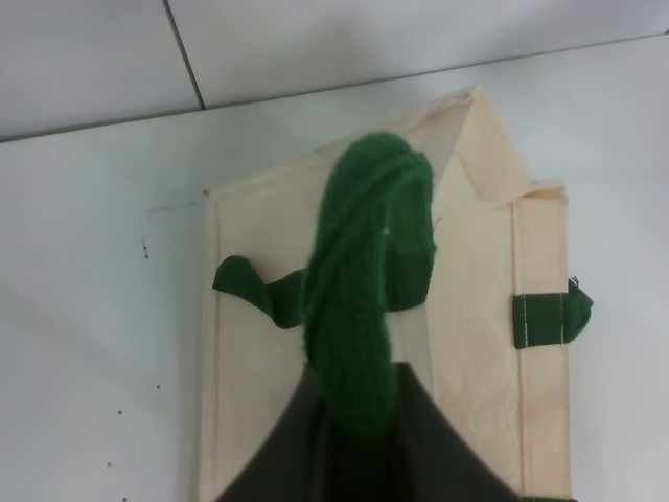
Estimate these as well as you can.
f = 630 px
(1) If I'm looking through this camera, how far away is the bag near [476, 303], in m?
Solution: 0.450 m
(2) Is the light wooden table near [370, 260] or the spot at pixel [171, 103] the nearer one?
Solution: not found
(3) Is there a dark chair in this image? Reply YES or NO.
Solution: NO
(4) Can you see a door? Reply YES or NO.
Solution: NO
